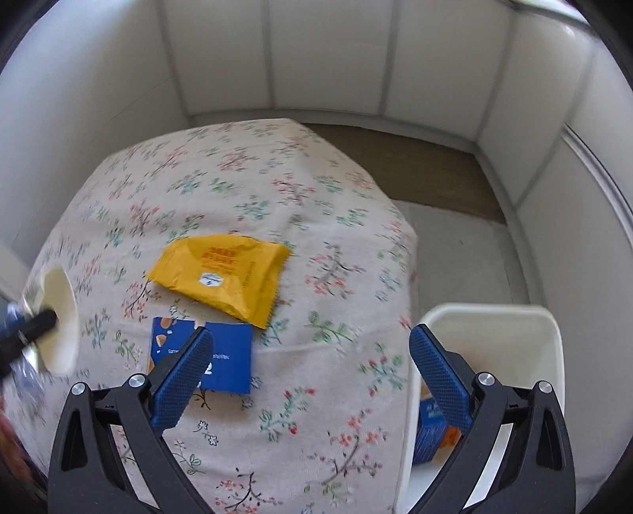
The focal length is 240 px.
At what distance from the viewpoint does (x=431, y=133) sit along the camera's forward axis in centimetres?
76.2

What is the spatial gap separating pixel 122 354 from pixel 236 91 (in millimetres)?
914

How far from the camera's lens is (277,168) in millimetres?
297

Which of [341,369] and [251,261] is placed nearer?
[341,369]

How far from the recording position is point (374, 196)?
1.104 ft

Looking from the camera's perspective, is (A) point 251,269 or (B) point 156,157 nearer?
(A) point 251,269

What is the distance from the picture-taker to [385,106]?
27.90 inches

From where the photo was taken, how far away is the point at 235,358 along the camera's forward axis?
0.16m

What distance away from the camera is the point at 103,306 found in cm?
19.7

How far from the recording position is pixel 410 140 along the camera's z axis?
0.80 metres

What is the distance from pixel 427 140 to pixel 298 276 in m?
0.89

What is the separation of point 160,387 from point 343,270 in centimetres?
18.2

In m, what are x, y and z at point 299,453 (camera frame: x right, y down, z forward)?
(-0.008, 0.142, 0.139)

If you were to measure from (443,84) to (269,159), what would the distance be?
0.73 m

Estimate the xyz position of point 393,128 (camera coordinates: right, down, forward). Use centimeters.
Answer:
(31.1, -50.1, 78.9)

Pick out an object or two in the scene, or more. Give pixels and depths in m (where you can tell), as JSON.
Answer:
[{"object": "white bin", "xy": [546, 340]}, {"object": "blue packet", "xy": [228, 358], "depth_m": 0.162}, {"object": "yellow wrapper", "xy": [222, 273], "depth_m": 0.208}, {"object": "blue box", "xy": [429, 433]}]

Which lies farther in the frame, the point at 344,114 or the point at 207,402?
the point at 344,114

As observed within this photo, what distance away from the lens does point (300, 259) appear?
0.23 meters
